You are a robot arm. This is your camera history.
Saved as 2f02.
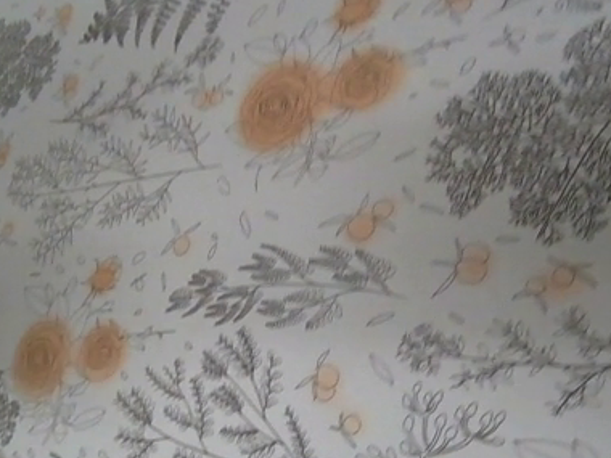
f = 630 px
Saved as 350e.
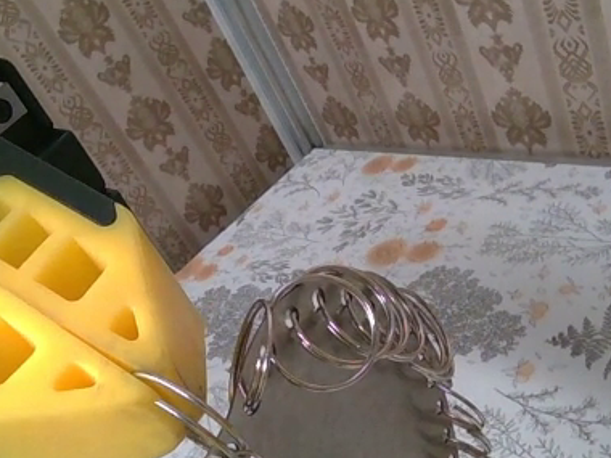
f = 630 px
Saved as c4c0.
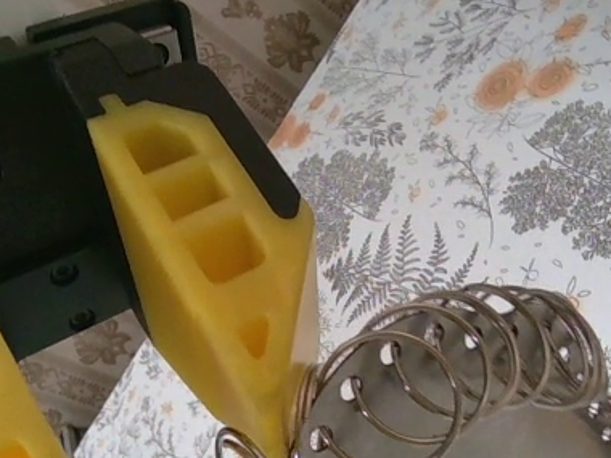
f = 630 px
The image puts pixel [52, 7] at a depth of 131mm.
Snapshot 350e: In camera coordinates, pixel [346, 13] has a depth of 742mm.
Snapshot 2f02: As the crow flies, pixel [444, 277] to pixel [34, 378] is 212mm.
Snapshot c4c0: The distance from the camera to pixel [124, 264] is 135mm.
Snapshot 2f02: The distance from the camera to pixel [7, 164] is 380mm.
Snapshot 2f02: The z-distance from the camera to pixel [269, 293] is 261mm.
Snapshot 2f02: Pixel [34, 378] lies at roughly 308mm from the camera.
